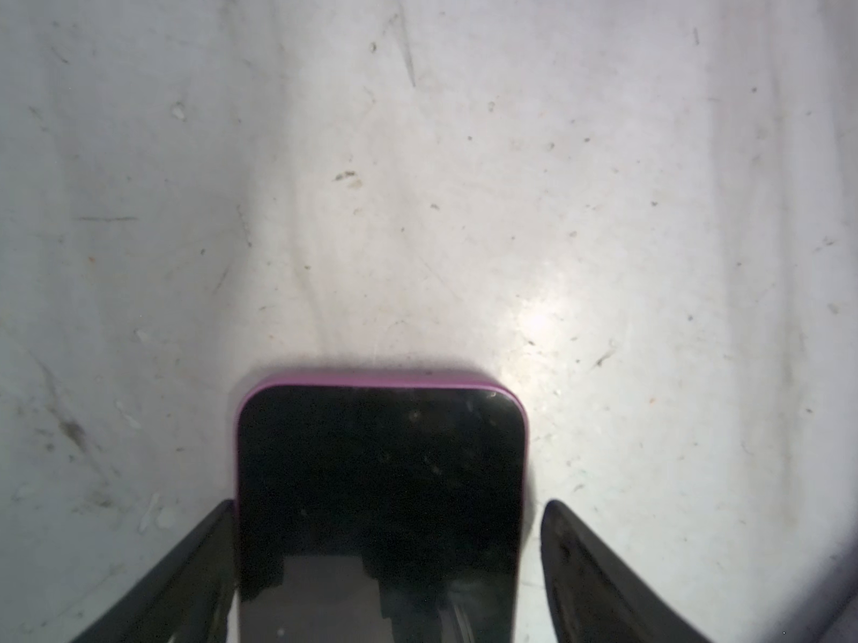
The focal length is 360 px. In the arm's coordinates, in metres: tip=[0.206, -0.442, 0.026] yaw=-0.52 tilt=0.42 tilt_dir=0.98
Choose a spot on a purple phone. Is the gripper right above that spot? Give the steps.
Purple phone: at (381, 467)
Where the gripper would land: (397, 521)
Error right in the image ≈ -0.004 m
Error up in the image ≈ 0.016 m
Image right, in the arm's axes = (cos(yaw), sin(yaw)) = (cos(-0.52), sin(-0.52)) = (0.868, -0.497)
Image up, in the arm's axes = (-sin(yaw), cos(yaw)) = (0.497, 0.868)
Move = error right × image right + error up × image up = -0.004 × (0.868, -0.497) + 0.016 × (0.497, 0.868) = (0.004, 0.016) m
New position = tip + move = (0.206, -0.442) + (0.004, 0.016) = (0.210, -0.426) m
Distance to move = √(0.004² + 0.016²) = 0.016 m
Lined up (within 0.02 m)? 0.016 < 0.02, so yes
